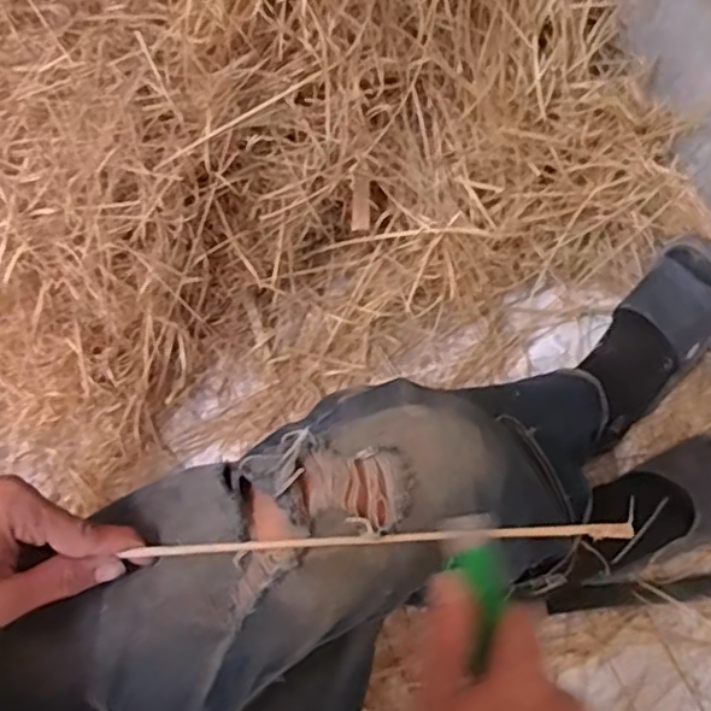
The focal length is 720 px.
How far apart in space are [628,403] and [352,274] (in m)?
0.398

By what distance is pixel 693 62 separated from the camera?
88.2 cm

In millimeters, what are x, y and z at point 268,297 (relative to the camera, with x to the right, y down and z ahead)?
(-115, -77, 952)

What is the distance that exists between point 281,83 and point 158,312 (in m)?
0.309

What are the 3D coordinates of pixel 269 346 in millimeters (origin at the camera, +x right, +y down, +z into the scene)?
(-115, -12, 965)

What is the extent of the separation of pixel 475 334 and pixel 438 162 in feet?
0.795

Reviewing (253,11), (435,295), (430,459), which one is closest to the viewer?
(430,459)

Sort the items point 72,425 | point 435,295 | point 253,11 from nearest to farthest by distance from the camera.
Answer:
point 253,11 → point 72,425 → point 435,295

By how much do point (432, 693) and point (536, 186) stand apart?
752mm

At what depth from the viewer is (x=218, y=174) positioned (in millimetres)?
839

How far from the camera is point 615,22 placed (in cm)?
93.1

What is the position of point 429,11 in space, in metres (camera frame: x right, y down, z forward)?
(0.083, -0.386, 0.812)

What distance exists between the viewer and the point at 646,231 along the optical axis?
0.999m

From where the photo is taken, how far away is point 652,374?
0.928 meters

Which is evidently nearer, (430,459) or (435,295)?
(430,459)

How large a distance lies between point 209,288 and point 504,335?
40.8cm

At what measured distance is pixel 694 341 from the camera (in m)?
0.933

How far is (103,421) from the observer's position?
0.870 m

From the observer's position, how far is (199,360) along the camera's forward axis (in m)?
0.947

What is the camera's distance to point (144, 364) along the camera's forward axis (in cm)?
89.1

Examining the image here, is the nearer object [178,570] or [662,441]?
[178,570]

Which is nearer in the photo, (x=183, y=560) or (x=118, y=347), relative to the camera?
(x=183, y=560)

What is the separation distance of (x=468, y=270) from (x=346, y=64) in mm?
306
